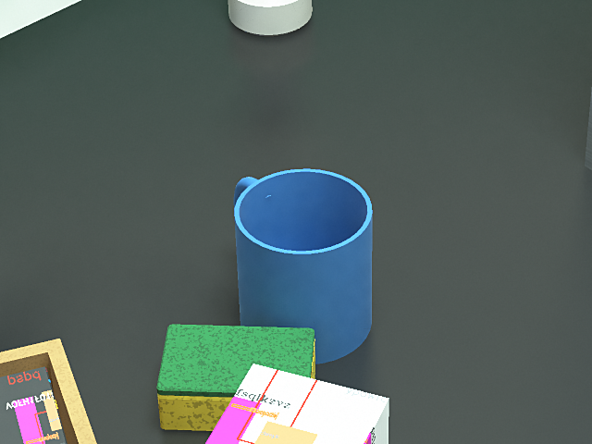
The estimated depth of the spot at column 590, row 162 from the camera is 1359 millimetres.
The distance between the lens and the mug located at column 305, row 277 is 1158 millimetres.
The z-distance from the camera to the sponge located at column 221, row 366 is 1151 millimetres.
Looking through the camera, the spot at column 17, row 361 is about 1105 millimetres away.
